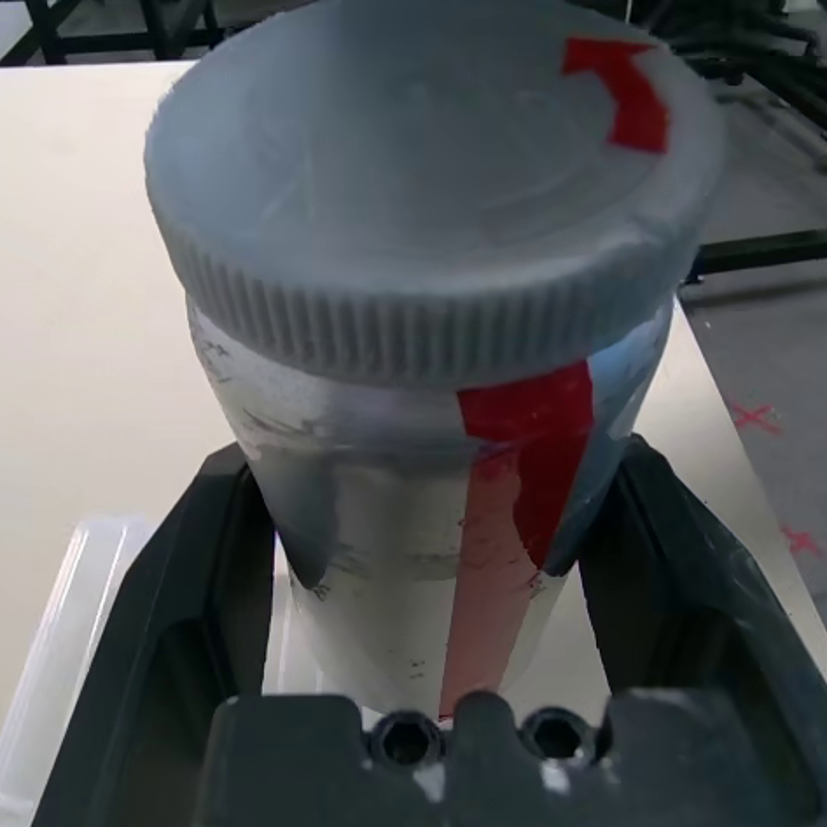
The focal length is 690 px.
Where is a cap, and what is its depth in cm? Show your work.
Position in the image: (432, 193)
Opposite edges: (149, 193), (708, 193)
Size in the image = 708 - 149 = 559 px
Physical size ≈ 4.8 cm
Depth = focal length · physical size / size in the image = 690 · 4.8 / 559 = 5.9 cm
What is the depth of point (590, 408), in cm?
6.5
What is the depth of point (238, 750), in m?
0.062
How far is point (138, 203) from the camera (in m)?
0.393
